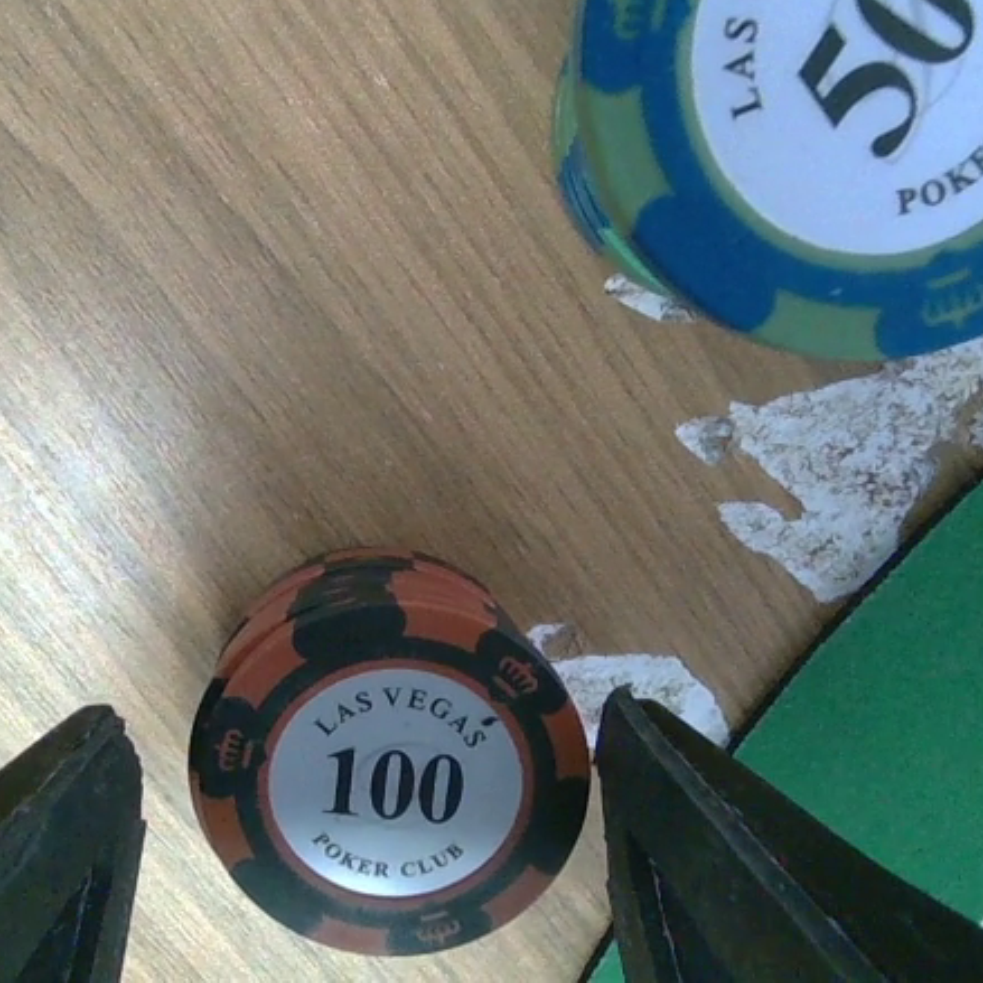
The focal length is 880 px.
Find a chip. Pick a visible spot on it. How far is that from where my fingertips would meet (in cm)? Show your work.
Where the fingertips would meet: pixel (370, 750), depth ≈ 9.6 cm
Chip: pixel (390, 780), depth ≈ 8.8 cm
Ahead = object depth − fingertip depth = 8.8 − 9.6 = -0.8 cm
Right of the fingertips ≈ 0.2 cm
Down from the fingertips ≈ 0.0 cm
Distance = √(ahead² + right² + down²) = √((-0.8)² + 0.2² + 0.0²) = 0.8 cm
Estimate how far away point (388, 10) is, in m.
0.097
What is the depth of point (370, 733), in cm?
8.7
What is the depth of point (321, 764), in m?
0.088
